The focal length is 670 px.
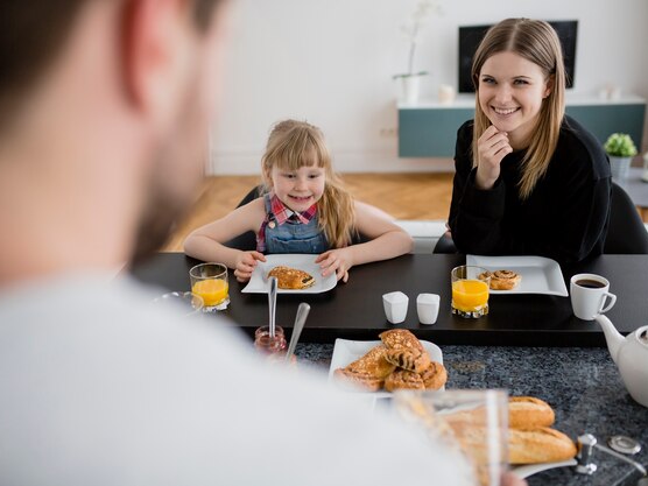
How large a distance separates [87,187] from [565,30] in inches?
218

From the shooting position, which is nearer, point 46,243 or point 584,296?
point 46,243

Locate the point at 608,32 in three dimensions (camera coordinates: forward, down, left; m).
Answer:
(5.27, -1.66, -2.24)

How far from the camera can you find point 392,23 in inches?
215

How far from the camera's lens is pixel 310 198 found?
2.14 metres

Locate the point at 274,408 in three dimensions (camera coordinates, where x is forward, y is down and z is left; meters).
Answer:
(0.30, 0.08, 0.02)

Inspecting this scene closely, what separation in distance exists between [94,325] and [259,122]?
5.75 m

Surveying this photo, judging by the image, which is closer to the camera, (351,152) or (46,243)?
(46,243)

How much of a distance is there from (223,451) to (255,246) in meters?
2.10

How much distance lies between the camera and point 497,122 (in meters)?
1.99

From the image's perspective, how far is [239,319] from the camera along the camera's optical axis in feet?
5.02

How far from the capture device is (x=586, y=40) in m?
5.30

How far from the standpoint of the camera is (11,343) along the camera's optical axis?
0.28 metres

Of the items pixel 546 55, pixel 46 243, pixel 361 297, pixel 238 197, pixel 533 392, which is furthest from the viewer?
pixel 238 197

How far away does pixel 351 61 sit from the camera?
5.60 meters

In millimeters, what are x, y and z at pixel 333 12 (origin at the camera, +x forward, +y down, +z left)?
(5489, -1896, -81)

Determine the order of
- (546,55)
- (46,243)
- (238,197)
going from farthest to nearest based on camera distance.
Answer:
(238,197)
(546,55)
(46,243)

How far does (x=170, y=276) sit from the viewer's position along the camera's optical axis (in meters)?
1.84

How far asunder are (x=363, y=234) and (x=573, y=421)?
114 centimetres

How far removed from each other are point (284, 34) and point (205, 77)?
220 inches

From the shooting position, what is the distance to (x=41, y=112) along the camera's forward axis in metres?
0.27

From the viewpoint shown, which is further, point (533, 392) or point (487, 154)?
point (487, 154)

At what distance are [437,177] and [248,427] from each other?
5.52m
